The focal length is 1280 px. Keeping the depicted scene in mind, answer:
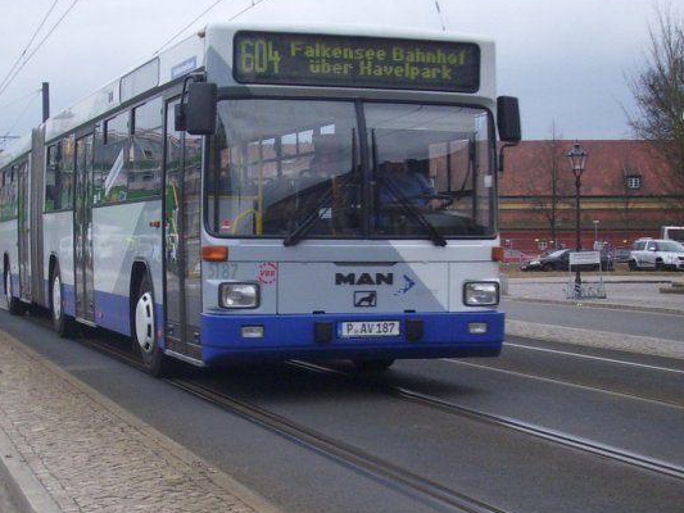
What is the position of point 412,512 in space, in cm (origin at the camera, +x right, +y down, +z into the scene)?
(39, 143, 709)

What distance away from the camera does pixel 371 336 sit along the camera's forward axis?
1147cm

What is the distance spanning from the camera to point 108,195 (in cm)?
1558

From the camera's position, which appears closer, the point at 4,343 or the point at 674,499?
the point at 674,499

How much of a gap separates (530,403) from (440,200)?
2.00 m

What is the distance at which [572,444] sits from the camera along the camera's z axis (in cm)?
917

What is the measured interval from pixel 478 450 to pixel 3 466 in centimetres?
326

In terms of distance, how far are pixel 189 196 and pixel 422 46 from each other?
2542 millimetres

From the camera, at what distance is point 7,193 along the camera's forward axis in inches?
997

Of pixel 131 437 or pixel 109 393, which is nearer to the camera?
pixel 131 437

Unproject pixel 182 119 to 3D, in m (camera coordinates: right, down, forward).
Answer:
(-1.38, -1.18, 11.16)

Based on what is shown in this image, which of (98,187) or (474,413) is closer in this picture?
(474,413)

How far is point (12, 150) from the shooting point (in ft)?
81.4

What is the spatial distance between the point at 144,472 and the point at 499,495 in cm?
222

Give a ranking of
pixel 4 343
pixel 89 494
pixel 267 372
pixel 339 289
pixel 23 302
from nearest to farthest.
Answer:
pixel 89 494 < pixel 339 289 < pixel 267 372 < pixel 4 343 < pixel 23 302

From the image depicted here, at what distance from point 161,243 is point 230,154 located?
191 centimetres

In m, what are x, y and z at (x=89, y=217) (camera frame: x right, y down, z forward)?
(-3.32, -0.52, 16.76)

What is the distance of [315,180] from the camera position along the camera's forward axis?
11395 mm

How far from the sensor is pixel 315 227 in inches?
447

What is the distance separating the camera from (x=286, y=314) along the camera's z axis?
11.2 meters

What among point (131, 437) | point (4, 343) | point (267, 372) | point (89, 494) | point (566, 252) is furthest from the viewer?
point (566, 252)

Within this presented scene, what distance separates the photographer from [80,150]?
17559 mm

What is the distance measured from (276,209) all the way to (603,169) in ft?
231
